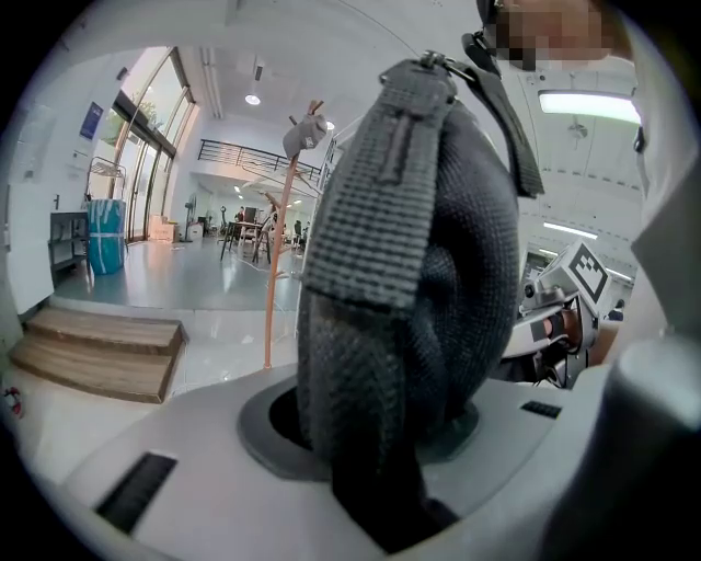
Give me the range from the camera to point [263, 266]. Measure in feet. 9.7
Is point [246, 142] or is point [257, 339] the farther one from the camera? point [246, 142]
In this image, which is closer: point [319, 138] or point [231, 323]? point [319, 138]
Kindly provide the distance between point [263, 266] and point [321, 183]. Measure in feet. 7.4
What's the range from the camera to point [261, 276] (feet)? 7.8
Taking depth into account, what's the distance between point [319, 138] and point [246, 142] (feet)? 23.5
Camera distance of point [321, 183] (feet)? 4.3
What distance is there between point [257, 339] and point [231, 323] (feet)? 0.9
